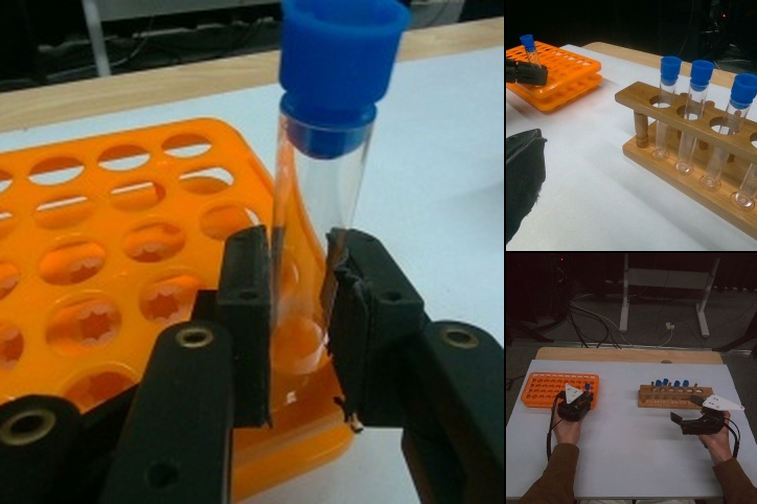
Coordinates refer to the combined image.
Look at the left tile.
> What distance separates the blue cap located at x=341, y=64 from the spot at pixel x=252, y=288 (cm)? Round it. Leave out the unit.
4
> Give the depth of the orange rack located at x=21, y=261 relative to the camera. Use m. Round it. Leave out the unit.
0.12
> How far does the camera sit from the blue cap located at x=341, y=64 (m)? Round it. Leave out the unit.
0.05
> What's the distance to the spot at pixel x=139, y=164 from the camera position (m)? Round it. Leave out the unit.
0.17
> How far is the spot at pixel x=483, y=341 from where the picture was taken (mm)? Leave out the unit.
70
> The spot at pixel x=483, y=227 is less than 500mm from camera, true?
yes
